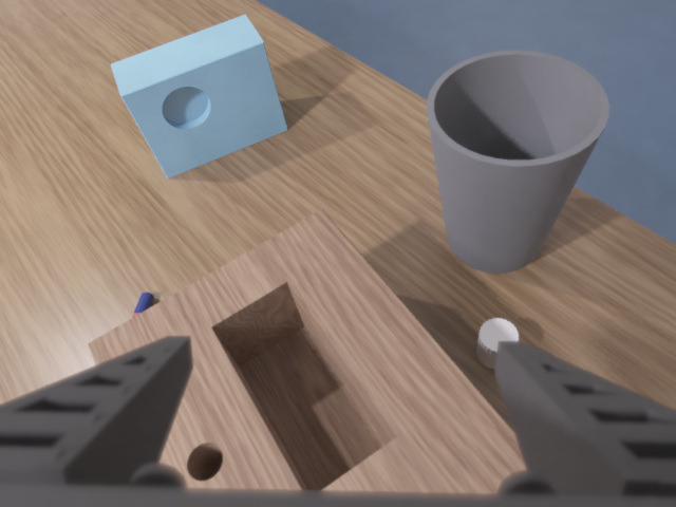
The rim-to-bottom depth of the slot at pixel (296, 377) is 3.8 cm.
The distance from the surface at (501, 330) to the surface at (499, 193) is 6.2 cm.
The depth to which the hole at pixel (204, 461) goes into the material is 2.3 cm.
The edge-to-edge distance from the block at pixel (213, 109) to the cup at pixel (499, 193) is 12.1 cm.
